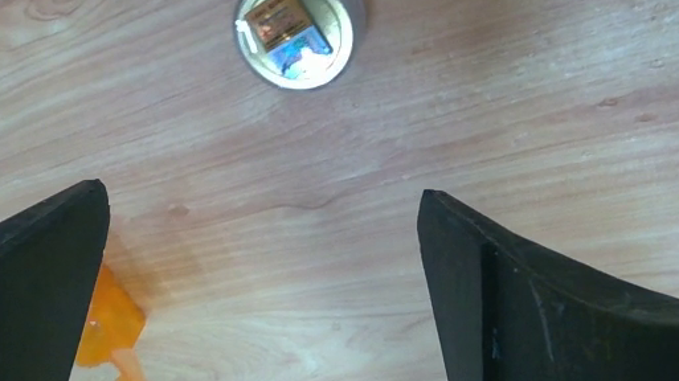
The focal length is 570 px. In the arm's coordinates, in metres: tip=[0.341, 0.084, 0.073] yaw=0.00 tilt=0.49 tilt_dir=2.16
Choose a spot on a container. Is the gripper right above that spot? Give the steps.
Container: at (302, 11)
Spot straight below the gripper: (314, 105)
Offset right in the picture ≈ 0.000 m
Offset up in the picture ≈ 0.038 m
Picture right, in the arm's axes = (cos(yaw), sin(yaw)) = (cos(0.00), sin(0.00)) = (1.000, 0.000)
Picture up, in the arm's axes = (-sin(yaw), cos(yaw)) = (0.000, 1.000)
Move = offset right × picture right + offset up × picture up = 0.000 × (1.000, 0.000) + 0.038 × (0.000, 1.000) = (0.000, 0.038) m
Goal = tip + move = (0.341, 0.084) + (0.000, 0.038) = (0.341, 0.122) m
Length of the move = √(0.000² + 0.038²) = 0.038 m
Lined up (within 0.02 m)? 0.038 ≥ 0.02, so no
